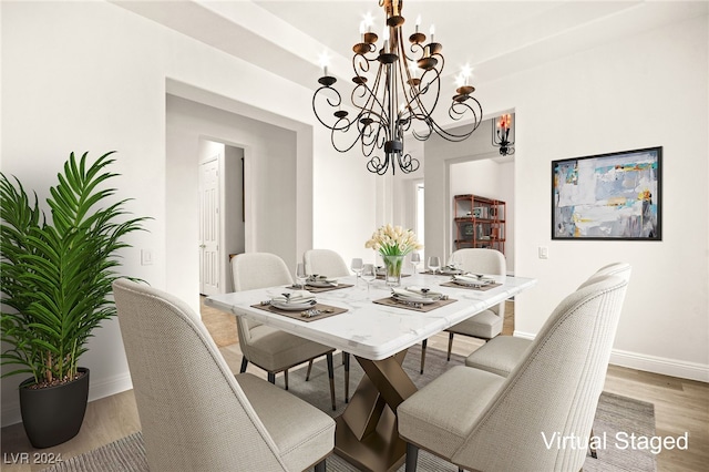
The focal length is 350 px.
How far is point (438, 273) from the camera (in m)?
2.499
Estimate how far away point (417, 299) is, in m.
1.502
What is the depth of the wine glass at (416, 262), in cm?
215.8
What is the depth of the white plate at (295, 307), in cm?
142.1
